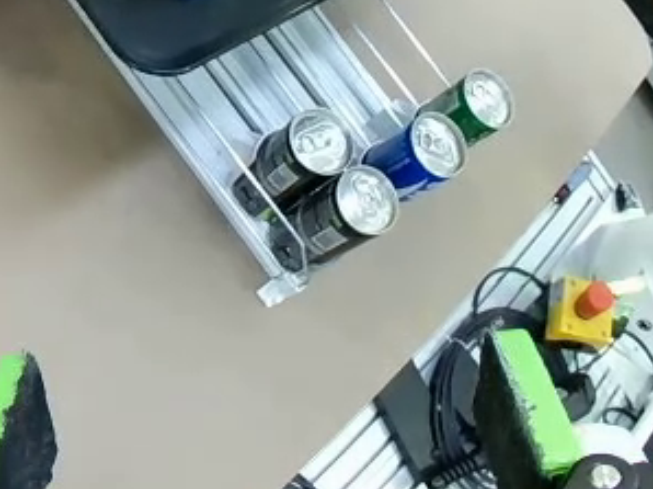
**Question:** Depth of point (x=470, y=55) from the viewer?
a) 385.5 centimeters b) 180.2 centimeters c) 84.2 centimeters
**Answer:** c

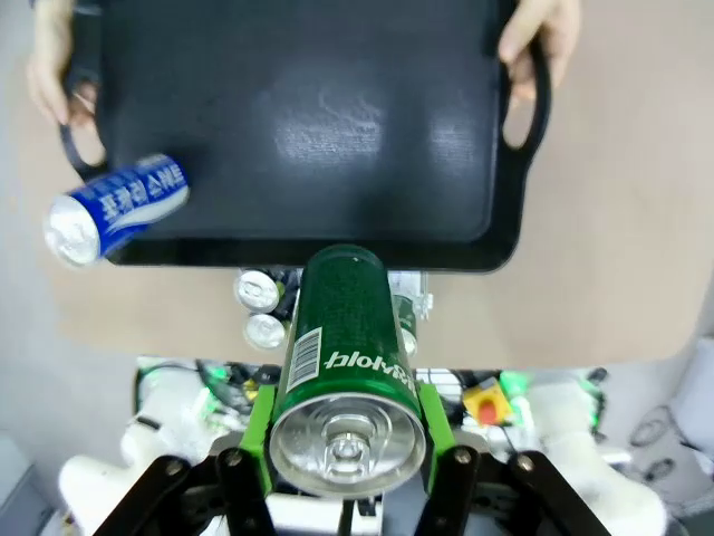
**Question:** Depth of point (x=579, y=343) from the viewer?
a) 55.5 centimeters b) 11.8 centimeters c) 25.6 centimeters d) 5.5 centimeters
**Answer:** a

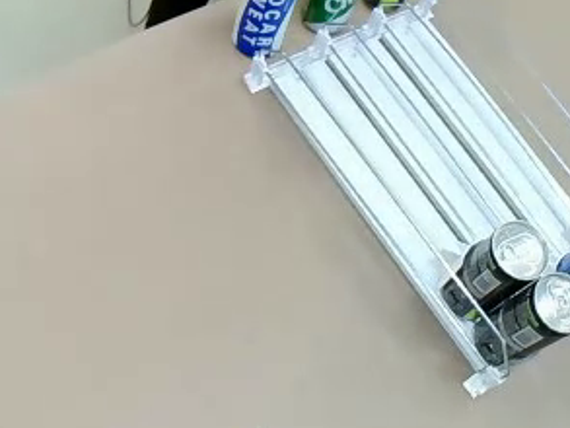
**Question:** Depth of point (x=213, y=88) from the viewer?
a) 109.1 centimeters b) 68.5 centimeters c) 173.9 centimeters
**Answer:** b

